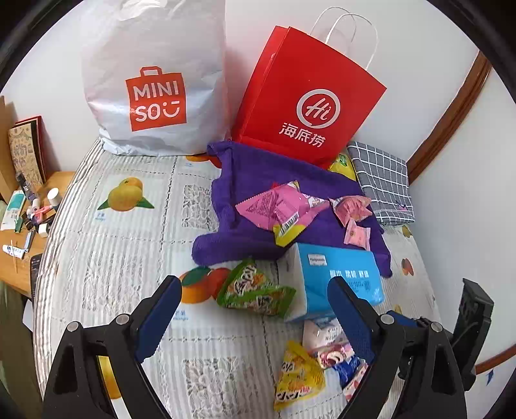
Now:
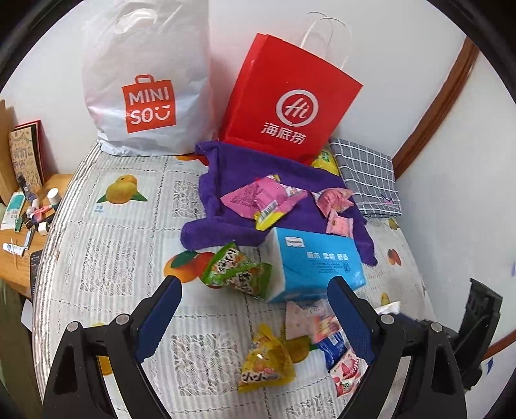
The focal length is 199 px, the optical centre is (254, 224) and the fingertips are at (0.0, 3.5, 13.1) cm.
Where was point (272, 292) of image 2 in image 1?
[292, 313]
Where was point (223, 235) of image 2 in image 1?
[239, 250]
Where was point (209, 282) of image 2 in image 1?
[224, 303]
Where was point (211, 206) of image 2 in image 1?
[225, 215]
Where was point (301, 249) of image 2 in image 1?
[323, 268]
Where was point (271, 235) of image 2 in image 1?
[292, 251]
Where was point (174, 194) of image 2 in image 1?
[183, 200]
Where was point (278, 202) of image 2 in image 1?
[300, 214]
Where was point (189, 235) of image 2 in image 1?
[201, 250]
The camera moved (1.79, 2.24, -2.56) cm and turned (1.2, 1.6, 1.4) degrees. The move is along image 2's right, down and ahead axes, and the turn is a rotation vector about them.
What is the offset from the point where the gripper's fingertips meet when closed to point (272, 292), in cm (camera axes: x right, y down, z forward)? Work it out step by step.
Match in image 1: (292, 313)
Lens distortion: too large to triangulate
Depth by eye ≈ 24.1 cm
Right of the camera ≈ 2.3 cm
Down from the camera ≈ 8.6 cm
Offset = (right, down, depth) - fingertips = (2.3, 8.6, 24.1) - (0.0, 3.5, 13.1) = (2.3, 5.1, 11.0) cm
Between the fingers? no
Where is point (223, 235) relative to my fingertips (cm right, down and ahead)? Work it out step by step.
Match in image 1: (239, 250)
Lens distortion: small
Without the rotation = (239, 250) rotated by (-1.2, -1.6, -1.4) degrees = (234, 255)
Parallax in y = 255 - 235 = 20 px
Pixels from centre = 255 - 224 = 31 px
Depth = (focal length × move down - pixels from centre × move ahead) / parallax = (199 × 2.24 - 31 × (-2.56)) / 20 = (445.76 - (-79.36)) / 20 = 525.12 / 20 = 26.3 cm
Right of the camera = (x - centre x) × depth / focal length = (223 - 254) × 26.3 / 199 = -4.1 cm
Down from the camera = (y - centre y) × depth / focal length = (235 - 224) × 26.3 / 199 = 1.5 cm
Offset = (right, down, depth) - fingertips = (-4.1, 1.5, 26.3) - (0.0, 3.5, 13.1) = (-4.1, -2.0, 13.2) cm
Between the fingers? no
